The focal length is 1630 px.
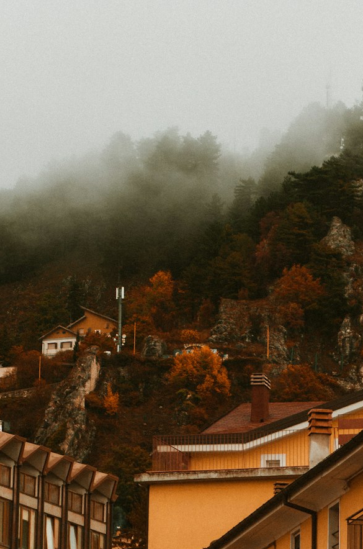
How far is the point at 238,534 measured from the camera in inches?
1504

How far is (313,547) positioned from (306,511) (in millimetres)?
861

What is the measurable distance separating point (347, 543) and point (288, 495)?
2392 mm

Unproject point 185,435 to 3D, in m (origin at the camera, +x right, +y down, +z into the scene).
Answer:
(0.14, 6.00, 61.38)

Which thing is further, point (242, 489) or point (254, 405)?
point (254, 405)

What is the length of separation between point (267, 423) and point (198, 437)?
3.27m

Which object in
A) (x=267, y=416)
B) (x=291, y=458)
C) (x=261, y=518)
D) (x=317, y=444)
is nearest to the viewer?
(x=261, y=518)

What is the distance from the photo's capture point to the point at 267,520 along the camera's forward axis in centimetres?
3611

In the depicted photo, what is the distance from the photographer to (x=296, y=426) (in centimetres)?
5701

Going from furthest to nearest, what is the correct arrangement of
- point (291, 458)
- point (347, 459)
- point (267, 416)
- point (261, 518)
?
point (267, 416), point (291, 458), point (261, 518), point (347, 459)

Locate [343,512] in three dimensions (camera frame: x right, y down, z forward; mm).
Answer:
(3234, 4734, 32782)

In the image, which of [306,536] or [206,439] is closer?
[306,536]

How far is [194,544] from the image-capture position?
170ft

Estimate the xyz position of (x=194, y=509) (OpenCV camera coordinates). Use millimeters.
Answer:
(420, 7516, 52654)

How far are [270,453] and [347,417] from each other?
14.6 feet

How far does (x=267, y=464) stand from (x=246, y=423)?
1145cm

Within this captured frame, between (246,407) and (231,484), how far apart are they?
2347 cm

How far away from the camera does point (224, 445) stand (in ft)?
198

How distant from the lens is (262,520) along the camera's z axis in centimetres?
3627

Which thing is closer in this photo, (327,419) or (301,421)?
(327,419)

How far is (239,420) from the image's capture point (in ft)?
232

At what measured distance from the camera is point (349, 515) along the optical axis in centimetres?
3214

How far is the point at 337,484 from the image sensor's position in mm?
32663
